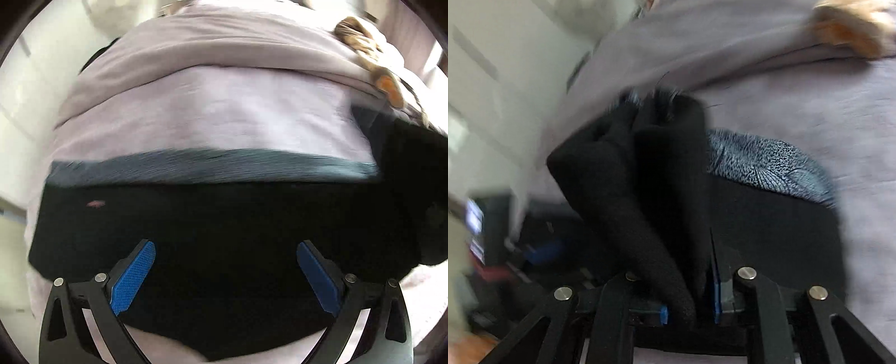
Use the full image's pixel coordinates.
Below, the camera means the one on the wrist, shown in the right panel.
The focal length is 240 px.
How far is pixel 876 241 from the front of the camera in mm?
137

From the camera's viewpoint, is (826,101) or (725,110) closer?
(826,101)

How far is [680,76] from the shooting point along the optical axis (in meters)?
0.356

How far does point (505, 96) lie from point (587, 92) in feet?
3.524

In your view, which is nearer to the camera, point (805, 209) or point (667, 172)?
point (667, 172)

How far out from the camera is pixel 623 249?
0.071m

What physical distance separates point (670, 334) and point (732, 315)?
11.3 cm

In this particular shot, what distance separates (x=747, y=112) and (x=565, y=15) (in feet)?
5.593

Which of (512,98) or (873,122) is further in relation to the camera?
(512,98)

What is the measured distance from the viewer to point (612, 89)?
0.448 meters

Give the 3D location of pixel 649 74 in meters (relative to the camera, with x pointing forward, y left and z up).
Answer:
(0.391, 0.043, 0.191)

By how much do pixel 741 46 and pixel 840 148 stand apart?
0.203m

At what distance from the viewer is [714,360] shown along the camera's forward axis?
0.168 metres

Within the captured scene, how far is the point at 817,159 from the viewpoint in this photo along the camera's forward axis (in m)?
0.200

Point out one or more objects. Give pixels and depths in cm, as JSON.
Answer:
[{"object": "black pants", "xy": [656, 184], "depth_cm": 7.4}]

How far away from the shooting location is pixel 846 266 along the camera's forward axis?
146 millimetres

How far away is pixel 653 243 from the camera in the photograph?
0.074 m

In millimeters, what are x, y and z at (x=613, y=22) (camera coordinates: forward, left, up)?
(1444, 464, 1172)
